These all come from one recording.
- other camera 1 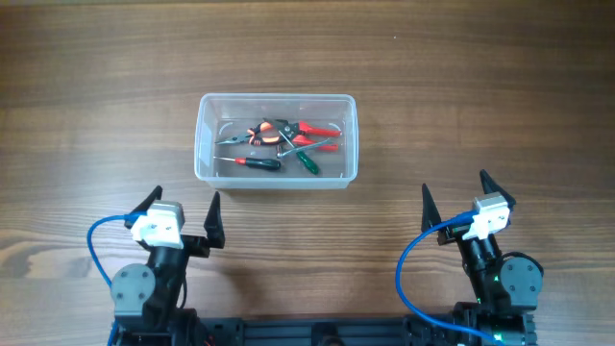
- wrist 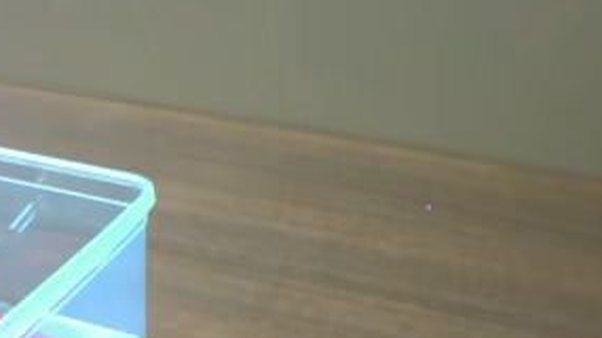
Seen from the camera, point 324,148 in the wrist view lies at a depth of 0.63 metres.
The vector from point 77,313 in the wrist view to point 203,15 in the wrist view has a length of 0.42 metres.
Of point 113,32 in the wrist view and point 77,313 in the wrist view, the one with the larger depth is point 113,32 in the wrist view.
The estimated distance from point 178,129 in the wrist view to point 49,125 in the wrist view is 0.12 metres.
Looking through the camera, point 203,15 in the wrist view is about 0.66 metres away.
